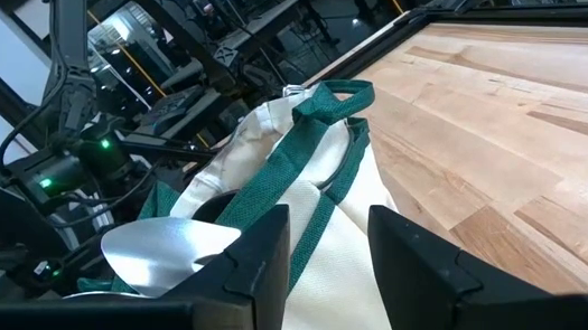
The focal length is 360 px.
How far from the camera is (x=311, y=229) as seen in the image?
0.199m

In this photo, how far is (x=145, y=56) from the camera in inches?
133.07

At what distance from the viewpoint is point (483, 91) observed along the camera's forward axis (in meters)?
0.416

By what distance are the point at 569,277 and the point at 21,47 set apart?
156.36 inches

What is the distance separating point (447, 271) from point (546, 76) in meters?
0.400

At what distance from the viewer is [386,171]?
1.326ft

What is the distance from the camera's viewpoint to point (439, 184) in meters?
0.342

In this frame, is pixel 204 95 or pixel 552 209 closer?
pixel 552 209

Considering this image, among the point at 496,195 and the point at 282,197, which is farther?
the point at 496,195

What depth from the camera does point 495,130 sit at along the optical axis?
1.156 ft

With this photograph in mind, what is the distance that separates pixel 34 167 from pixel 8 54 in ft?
11.344

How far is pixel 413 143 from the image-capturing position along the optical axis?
0.416 meters

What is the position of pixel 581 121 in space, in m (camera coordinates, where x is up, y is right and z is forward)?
(0.037, 0.244, 0.301)

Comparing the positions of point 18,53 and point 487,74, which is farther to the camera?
point 18,53

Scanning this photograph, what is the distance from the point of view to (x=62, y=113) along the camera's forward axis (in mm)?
460

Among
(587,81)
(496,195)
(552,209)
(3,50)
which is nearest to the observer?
(552,209)

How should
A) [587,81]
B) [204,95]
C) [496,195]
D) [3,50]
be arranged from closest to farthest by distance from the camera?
1. [496,195]
2. [587,81]
3. [204,95]
4. [3,50]

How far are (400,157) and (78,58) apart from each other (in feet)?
1.425

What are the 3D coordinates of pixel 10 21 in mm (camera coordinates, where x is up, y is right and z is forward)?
(1211, -2390, 3078)

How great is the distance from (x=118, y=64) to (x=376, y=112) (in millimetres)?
3439

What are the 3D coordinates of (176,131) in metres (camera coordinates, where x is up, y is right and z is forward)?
(0.101, -0.352, 1.100)

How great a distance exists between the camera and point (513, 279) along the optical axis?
0.063 metres

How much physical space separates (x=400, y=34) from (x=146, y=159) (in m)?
0.575
